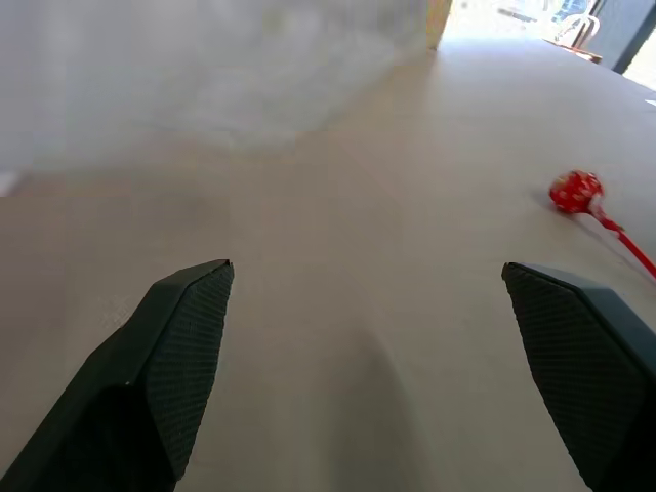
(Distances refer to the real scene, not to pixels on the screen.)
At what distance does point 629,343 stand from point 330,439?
7.0cm

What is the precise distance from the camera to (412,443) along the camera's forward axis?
0.106m

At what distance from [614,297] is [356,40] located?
37.8 cm

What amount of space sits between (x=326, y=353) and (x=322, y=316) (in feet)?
0.046

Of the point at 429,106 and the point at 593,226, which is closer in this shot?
the point at 593,226

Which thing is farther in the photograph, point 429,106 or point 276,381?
point 429,106

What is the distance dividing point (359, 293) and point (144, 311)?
85 mm

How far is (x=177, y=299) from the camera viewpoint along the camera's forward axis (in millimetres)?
73

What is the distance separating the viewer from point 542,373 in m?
0.083

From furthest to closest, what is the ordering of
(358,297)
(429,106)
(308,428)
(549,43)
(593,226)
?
1. (549,43)
2. (429,106)
3. (593,226)
4. (358,297)
5. (308,428)

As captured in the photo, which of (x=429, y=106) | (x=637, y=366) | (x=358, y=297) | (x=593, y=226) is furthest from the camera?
(x=429, y=106)

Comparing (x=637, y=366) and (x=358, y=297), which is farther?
(x=358, y=297)

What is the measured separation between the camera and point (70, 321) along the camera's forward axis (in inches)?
4.33

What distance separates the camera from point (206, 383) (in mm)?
80

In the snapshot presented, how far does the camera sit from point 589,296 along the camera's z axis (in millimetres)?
72

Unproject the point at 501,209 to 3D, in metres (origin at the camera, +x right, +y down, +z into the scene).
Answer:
(0.091, -0.019, 0.208)

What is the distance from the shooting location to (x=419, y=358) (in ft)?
0.416

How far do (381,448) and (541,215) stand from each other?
163 millimetres

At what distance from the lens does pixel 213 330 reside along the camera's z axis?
0.283 feet

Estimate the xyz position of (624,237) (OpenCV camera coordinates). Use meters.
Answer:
(0.147, -0.005, 0.195)

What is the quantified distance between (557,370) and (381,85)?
0.278 m

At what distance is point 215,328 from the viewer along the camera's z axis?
88 millimetres

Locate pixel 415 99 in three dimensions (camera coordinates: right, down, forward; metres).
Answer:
(0.067, -0.112, 0.305)
